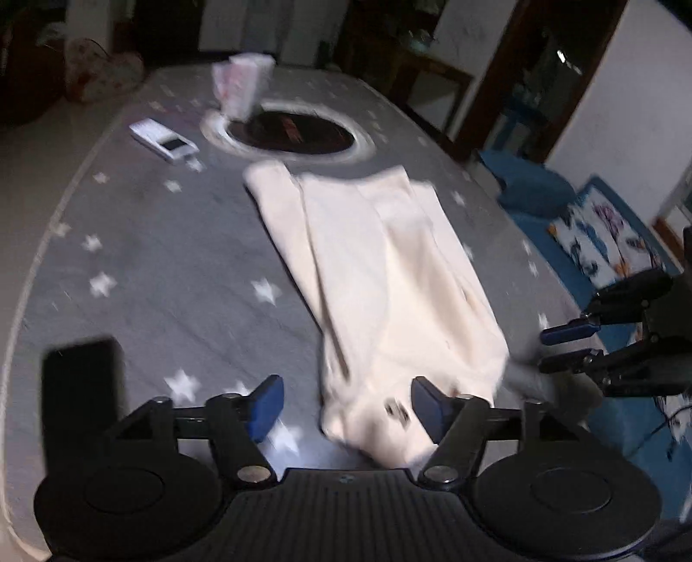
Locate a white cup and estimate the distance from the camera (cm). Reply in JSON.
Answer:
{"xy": [242, 87], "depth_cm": 45.0}

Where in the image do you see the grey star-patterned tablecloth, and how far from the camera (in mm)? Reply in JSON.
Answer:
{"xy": [173, 260], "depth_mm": 268}

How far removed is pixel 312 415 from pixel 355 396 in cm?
3.4

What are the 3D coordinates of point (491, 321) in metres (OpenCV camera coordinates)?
(0.141, 0.017, 0.294)

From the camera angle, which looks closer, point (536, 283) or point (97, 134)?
point (536, 283)

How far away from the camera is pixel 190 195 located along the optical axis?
32.9 cm

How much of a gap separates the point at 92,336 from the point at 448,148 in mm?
2845

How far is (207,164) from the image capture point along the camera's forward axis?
378mm

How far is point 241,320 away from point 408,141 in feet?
1.820

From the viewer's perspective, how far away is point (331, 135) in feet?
1.753

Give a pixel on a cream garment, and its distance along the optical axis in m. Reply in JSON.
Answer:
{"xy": [381, 277], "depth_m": 0.296}

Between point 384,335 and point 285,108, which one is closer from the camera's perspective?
point 384,335

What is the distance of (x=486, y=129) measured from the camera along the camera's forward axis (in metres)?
2.270

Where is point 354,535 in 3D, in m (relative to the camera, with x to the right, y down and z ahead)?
(0.001, 0.039, 0.044)

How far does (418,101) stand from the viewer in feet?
8.657

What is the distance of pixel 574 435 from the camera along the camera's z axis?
6.6cm

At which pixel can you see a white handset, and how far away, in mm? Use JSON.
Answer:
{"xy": [164, 143], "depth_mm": 370}

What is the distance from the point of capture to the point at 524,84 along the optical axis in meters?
2.552

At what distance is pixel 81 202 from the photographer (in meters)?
0.280

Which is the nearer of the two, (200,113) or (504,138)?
(200,113)

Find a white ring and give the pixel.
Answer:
[290,130]

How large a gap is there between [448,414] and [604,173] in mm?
2028
